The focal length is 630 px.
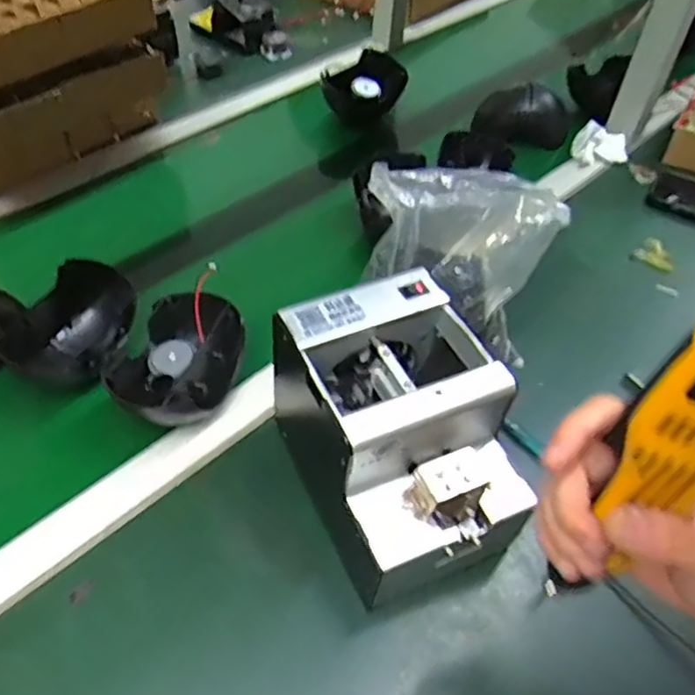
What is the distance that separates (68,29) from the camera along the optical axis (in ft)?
2.351

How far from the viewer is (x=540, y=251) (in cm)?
51.7

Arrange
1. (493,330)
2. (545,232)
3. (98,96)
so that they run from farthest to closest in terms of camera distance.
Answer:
1. (98,96)
2. (493,330)
3. (545,232)

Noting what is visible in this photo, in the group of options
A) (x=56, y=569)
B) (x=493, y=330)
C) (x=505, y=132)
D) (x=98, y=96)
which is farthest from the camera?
(x=505, y=132)

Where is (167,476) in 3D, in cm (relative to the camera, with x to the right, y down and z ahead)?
(-15.0, 10.7, 51.4)

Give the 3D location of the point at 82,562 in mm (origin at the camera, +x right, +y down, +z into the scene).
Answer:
(-201, 163, 466)

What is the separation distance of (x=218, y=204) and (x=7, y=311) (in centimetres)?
49.8

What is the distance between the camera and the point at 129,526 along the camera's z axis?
0.488 meters

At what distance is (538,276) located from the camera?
75.4 centimetres

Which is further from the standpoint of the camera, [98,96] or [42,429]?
[98,96]

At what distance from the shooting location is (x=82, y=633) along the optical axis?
0.440m

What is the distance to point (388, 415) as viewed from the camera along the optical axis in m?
0.398

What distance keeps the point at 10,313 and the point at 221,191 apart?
49.7 cm

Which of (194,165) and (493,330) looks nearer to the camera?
(493,330)

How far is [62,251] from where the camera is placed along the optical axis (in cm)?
91.9

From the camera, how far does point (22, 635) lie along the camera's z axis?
432 millimetres

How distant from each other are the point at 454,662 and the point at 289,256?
0.495m

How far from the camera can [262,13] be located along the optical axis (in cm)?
107.8

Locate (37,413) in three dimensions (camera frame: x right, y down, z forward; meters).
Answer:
(-0.347, 0.074, 0.682)

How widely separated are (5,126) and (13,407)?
32.3cm

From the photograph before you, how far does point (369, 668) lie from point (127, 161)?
0.743m

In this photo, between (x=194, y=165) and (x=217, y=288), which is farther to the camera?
(x=194, y=165)

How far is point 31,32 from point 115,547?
1.896 ft
